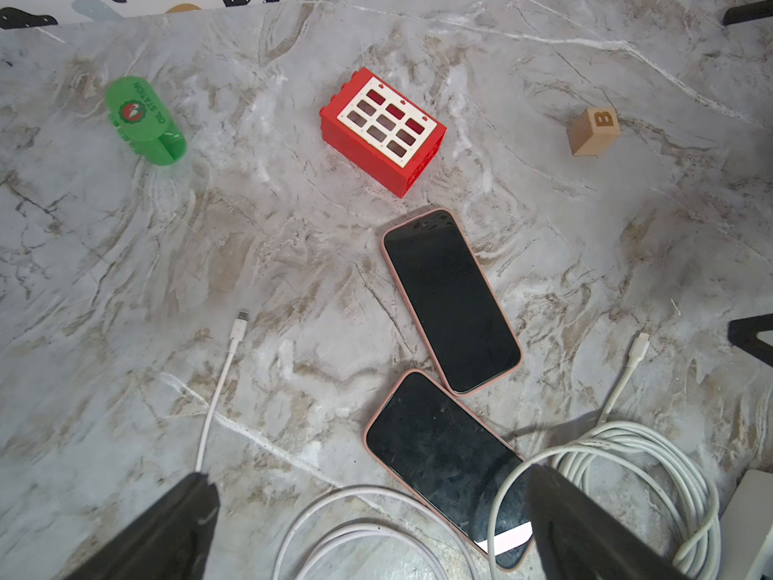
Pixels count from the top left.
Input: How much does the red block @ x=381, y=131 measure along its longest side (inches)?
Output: 4.0 in
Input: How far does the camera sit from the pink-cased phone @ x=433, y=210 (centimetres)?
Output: 29.6 cm
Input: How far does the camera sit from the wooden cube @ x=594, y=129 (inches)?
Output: 12.2 in
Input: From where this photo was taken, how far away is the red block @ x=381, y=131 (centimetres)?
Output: 28.5 cm
